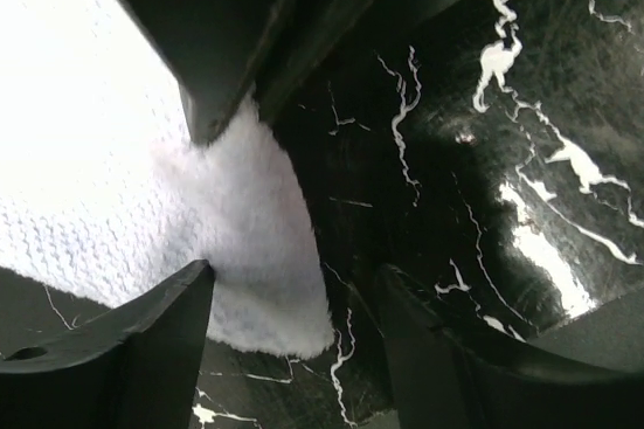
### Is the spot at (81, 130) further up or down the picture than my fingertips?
up

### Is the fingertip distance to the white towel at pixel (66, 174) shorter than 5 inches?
yes

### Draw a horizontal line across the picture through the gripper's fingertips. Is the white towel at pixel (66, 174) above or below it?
above

